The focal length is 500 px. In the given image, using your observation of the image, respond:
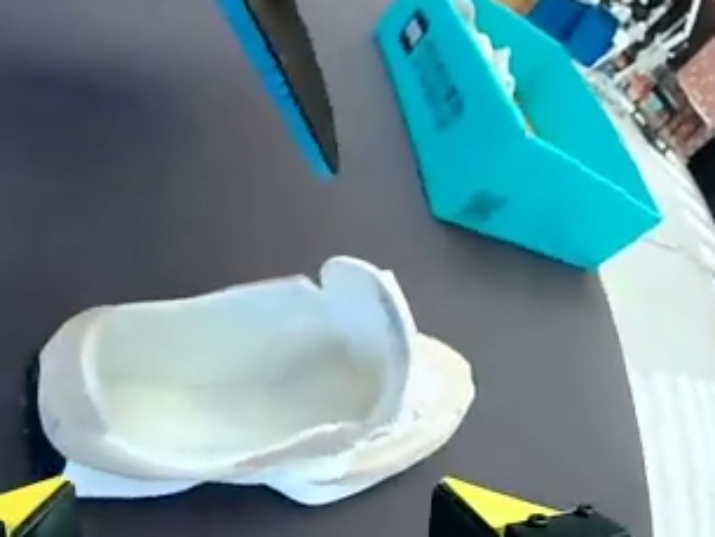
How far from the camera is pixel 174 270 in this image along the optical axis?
1.072ft

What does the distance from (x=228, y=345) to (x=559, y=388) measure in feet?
1.277

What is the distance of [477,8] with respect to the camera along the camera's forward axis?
2.199 ft

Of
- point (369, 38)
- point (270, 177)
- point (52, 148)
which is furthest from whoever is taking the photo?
point (369, 38)

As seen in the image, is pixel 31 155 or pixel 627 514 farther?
pixel 627 514

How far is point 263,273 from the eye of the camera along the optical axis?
365 millimetres

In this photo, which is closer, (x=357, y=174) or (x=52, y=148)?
(x=52, y=148)

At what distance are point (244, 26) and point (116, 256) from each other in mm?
246

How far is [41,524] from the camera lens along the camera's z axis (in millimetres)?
71

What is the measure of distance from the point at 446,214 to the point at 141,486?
387mm

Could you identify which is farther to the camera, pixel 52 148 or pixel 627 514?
pixel 627 514

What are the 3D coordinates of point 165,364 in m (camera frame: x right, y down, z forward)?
(-0.096, 0.048, 0.232)

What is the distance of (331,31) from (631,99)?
5.523m

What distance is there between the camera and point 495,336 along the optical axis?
0.471 metres

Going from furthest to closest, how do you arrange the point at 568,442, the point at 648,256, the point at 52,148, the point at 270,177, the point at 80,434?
1. the point at 648,256
2. the point at 568,442
3. the point at 270,177
4. the point at 52,148
5. the point at 80,434

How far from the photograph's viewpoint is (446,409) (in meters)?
0.320

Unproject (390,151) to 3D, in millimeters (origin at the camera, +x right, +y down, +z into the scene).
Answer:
(39, -128, 532)

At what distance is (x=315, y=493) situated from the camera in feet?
0.925

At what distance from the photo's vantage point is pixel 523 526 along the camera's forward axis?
7.7 cm

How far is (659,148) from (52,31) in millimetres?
6167

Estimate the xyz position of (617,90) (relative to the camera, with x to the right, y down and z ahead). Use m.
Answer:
(2.931, -1.950, 4.647)

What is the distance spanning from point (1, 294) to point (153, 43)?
1.039ft

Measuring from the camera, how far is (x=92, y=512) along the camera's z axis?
0.724 feet
